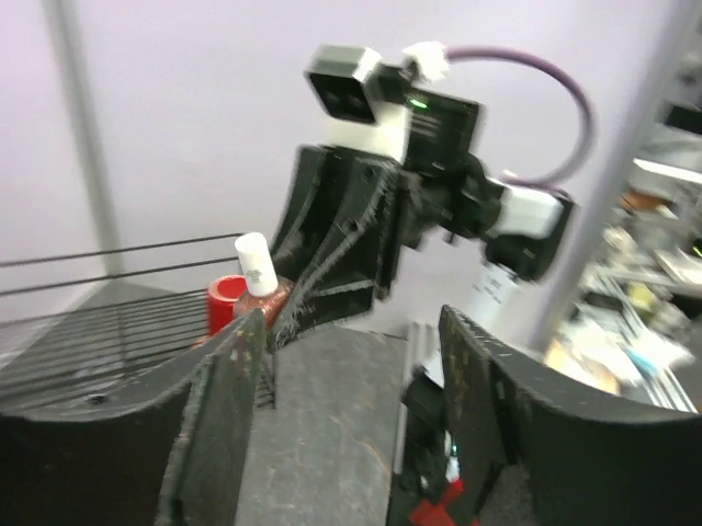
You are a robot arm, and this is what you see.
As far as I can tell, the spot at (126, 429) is 63 mm from the camera.
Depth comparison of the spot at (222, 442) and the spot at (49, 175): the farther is the spot at (49, 175).
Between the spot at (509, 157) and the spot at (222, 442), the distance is 766 mm.
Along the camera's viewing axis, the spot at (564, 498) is 67 mm out.
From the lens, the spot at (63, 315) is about 871 mm away.
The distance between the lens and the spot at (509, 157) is 764 mm.
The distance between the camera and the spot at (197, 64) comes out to 774 mm.
